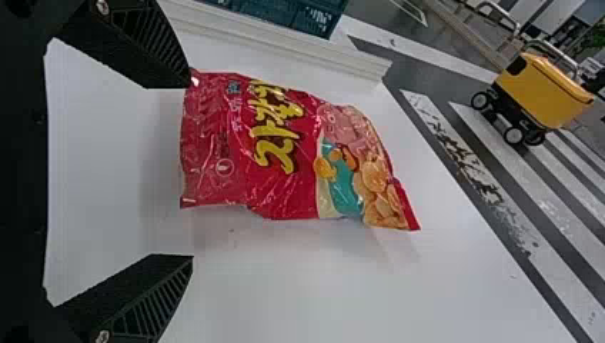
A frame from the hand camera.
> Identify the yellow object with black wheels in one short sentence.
It looks like a small wheeled robot or cart.
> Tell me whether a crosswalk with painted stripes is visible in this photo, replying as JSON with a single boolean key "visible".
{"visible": true}
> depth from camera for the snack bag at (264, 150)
approx. 0.8 feet
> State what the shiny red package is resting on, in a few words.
A white surface
